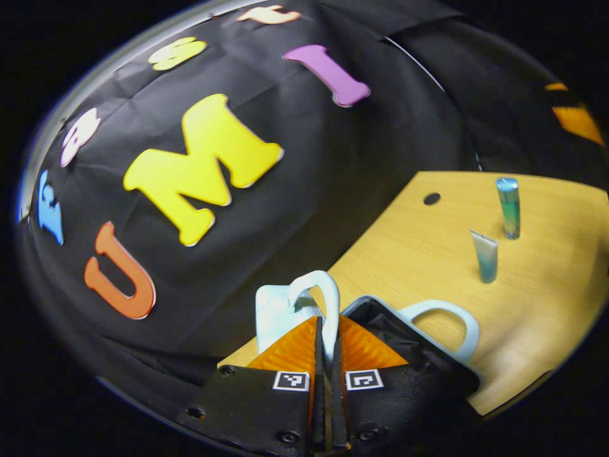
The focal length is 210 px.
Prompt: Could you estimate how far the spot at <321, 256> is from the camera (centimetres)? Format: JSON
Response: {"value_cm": 53.5}

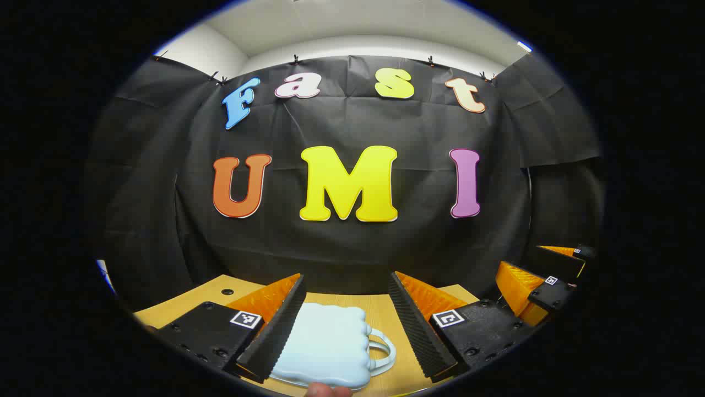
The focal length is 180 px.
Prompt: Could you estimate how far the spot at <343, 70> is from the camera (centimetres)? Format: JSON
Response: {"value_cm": 60.2}

